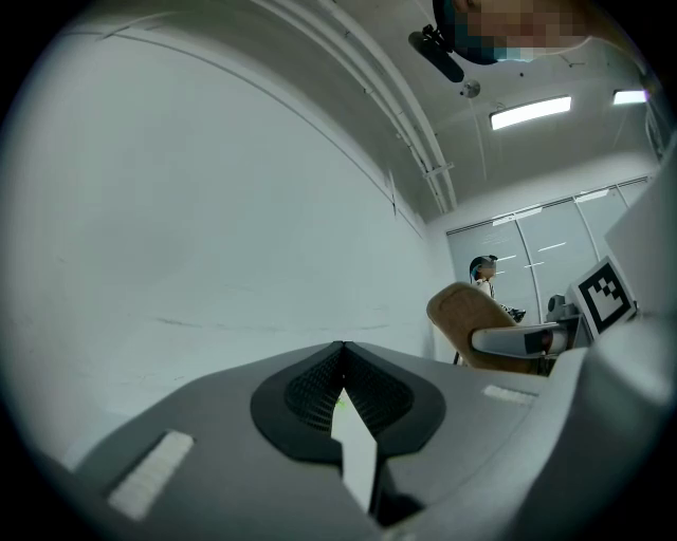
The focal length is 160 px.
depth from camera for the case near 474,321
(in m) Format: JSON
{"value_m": 0.158}

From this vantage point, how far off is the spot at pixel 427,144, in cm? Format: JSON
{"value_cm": 128.6}

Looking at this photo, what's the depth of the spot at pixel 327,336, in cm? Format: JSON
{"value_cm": 55.7}

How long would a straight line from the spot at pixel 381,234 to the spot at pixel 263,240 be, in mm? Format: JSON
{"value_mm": 794}

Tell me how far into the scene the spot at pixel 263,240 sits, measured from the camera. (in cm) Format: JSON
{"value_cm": 45.6}

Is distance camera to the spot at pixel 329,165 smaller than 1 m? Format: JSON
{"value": true}

